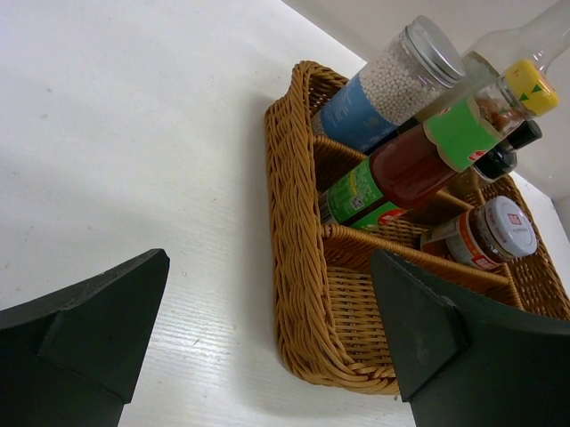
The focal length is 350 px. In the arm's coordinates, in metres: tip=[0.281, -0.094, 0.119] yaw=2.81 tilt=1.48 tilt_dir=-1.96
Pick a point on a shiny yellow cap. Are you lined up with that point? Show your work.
Shiny yellow cap: pixel (527, 82)
Where the gripper would land if lowered vertically: (180, 320)
Gap right in the picture ≈ 0.107 m
Gap up in the picture ≈ 0.095 m
Picture right, in the arm's axes = (cos(yaw), sin(yaw)) = (cos(2.81), sin(2.81)) = (-0.946, 0.326)
Picture up, in the arm's axes = (-sin(yaw), cos(yaw)) = (-0.326, -0.946)
Move = gap right · picture right + gap up · picture up = 0.107 · (-0.946, 0.326) + 0.095 · (-0.326, -0.946) = (-0.132, -0.055) m
Target = tip + move = (0.281, -0.094) + (-0.132, -0.055) = (0.149, -0.149) m
Distance to move = √((-0.132)² + (-0.055)²) = 0.143 m
Lined up (within 0.02 m)? 0.143 ≥ 0.02, so no
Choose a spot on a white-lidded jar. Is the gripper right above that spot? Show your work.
White-lidded jar: pixel (492, 235)
Where the gripper would land if lowered vertically: (180, 320)
Gap right in the picture ≈ 0.250 m
Gap up in the picture ≈ 0.096 m
Picture right, in the arm's axes = (cos(yaw), sin(yaw)) = (cos(2.81), sin(2.81)) = (-0.946, 0.326)
Picture up, in the arm's axes = (-sin(yaw), cos(yaw)) = (-0.326, -0.946)
Move = gap right · picture right + gap up · picture up = 0.250 · (-0.946, 0.326) + 0.096 · (-0.326, -0.946) = (-0.268, -0.009) m
Target = tip + move = (0.281, -0.094) + (-0.268, -0.009) = (0.013, -0.103) m
Distance to move = √((-0.268)² + (-0.009)²) = 0.268 m
Lined up (within 0.02 m)? 0.268 ≥ 0.02, so no
